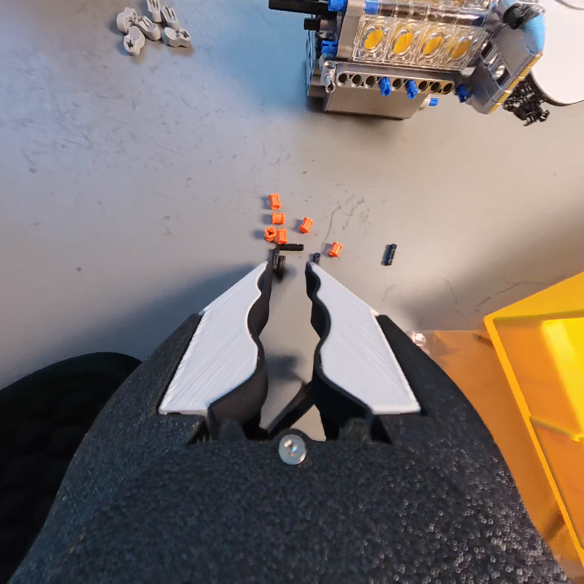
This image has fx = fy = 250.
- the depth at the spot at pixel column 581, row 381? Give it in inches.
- about 4.8 in
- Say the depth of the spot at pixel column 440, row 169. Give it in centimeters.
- about 18.5 cm
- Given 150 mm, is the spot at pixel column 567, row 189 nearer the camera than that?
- no
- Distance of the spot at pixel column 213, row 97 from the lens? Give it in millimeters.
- about 165 mm
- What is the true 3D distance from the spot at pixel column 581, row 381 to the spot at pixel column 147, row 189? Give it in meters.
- about 0.261 m
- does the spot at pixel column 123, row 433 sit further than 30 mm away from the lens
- yes
